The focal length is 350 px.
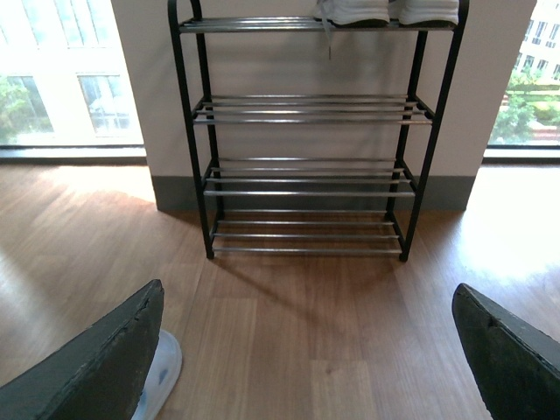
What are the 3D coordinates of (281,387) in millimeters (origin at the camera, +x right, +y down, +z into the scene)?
(2, 304, 608)

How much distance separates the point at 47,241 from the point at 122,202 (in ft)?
0.821

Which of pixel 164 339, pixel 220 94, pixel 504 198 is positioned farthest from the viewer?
pixel 504 198

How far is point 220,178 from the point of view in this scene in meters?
1.045

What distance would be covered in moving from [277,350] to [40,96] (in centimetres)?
135.4

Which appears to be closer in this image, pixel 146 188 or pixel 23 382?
pixel 23 382

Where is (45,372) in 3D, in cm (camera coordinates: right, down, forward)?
(-4.3, 2.9, 6.3)

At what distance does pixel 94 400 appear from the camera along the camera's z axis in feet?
0.221

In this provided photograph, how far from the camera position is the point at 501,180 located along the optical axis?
1.256 meters

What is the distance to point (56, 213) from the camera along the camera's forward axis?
109.9 cm

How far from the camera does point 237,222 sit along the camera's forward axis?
3.332 ft

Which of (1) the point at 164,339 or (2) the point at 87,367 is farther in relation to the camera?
(1) the point at 164,339

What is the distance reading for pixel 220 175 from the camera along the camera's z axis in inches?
40.87

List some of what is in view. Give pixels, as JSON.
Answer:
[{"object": "shoe rack", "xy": [306, 175]}]

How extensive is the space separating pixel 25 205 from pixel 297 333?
1020 millimetres

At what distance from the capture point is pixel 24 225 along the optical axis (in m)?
1.036

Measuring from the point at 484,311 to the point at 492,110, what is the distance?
995mm

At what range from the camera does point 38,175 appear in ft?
4.376
